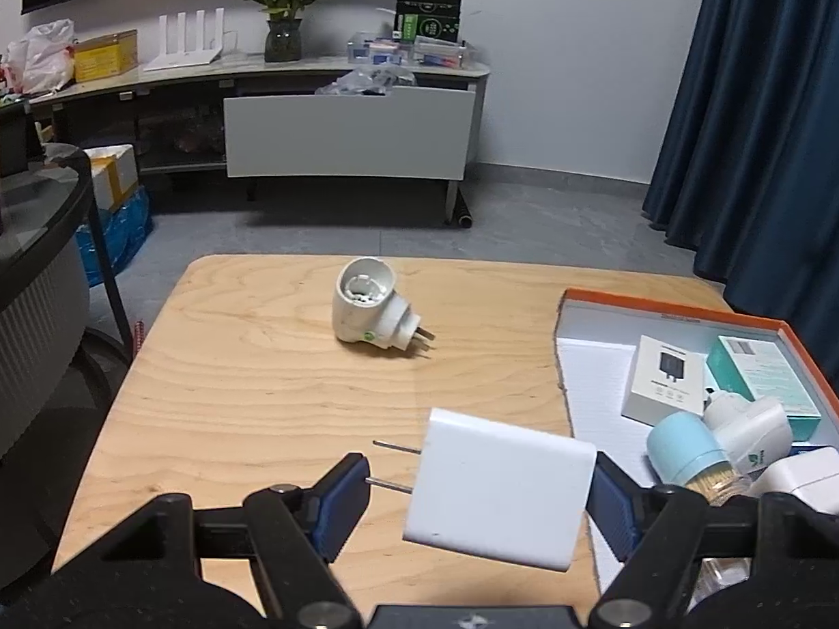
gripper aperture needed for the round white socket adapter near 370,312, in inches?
2.4 in.
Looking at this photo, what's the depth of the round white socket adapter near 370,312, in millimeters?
354 mm.
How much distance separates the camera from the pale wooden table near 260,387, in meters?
0.340 m.
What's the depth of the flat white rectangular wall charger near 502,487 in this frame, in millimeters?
135 mm.
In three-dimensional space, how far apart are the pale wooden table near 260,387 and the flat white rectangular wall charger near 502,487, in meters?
0.261 m.
